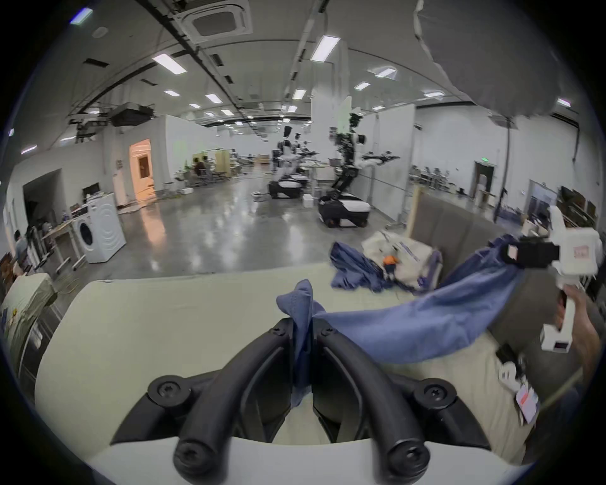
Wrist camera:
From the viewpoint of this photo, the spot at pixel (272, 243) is two hundred three centimetres away.
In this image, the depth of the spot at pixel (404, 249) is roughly seventy-one centimetres.
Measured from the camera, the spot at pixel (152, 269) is one hundred fifty centimetres away.
